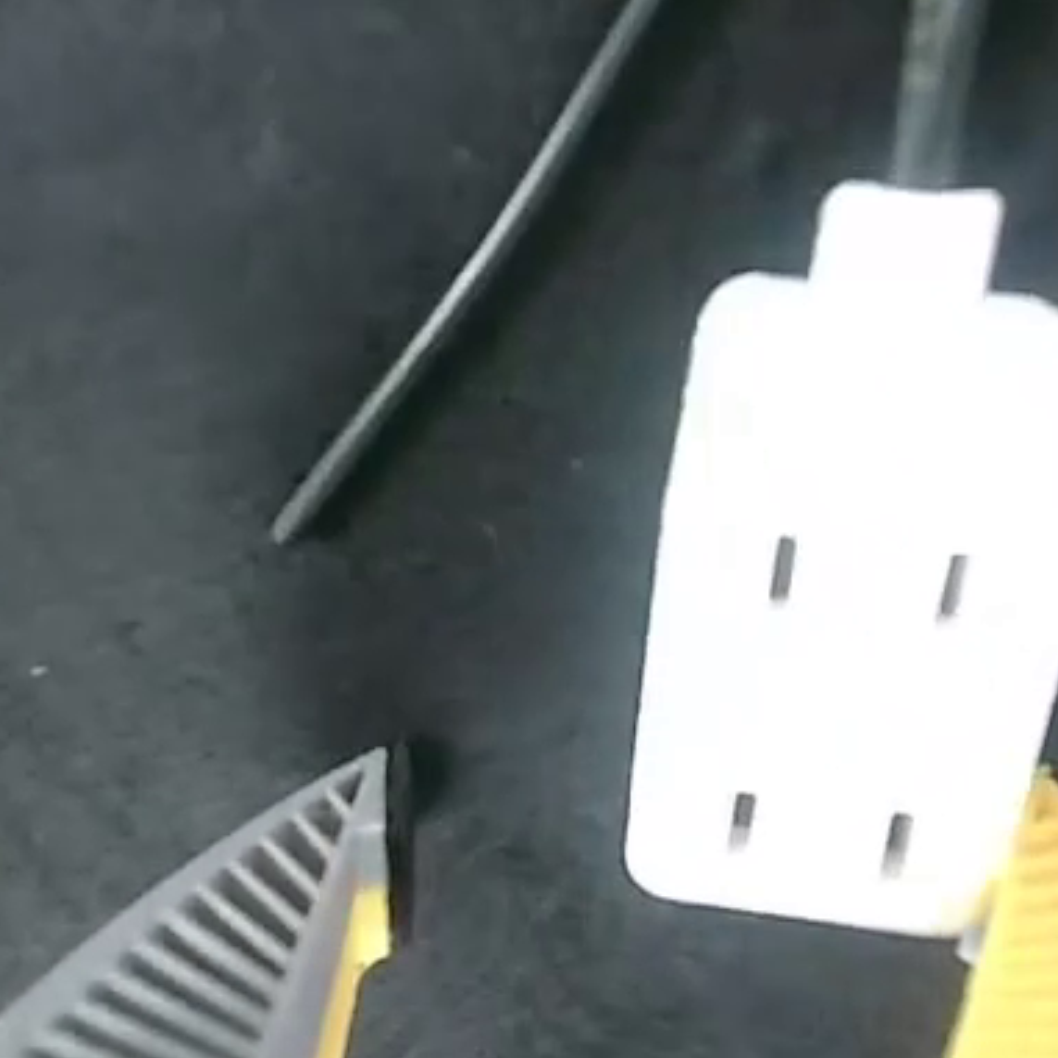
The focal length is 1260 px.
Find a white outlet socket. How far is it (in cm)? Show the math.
Position in the image: (881, 501)
Edge pixels: (819, 918), (929, 194)
Size in the image = √((929 - 819)² + (918 - 194)²) = 732 px
True size ≈ 5.8 cm
Depth = focal length × true size / size in the image = 1260 × 5.8 / 732 = 10.0 cm
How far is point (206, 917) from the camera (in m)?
0.10
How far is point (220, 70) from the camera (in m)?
0.10
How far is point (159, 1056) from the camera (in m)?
0.09
